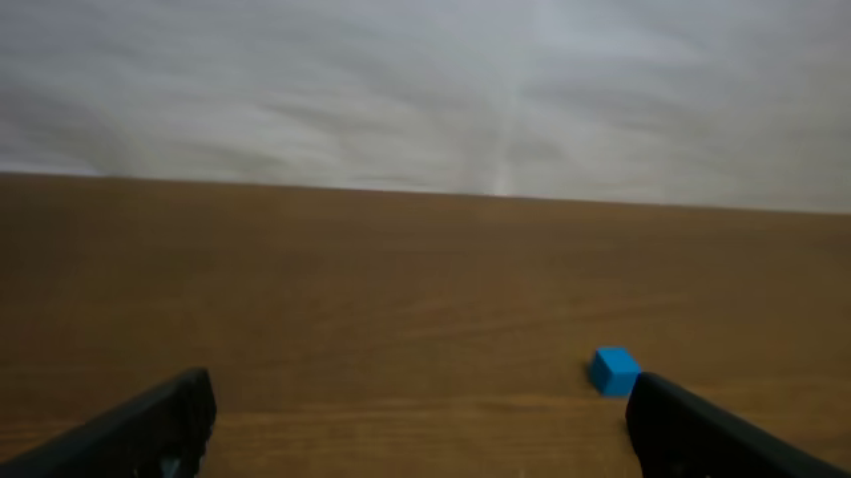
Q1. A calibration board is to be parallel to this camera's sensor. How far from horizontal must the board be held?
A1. 61 degrees

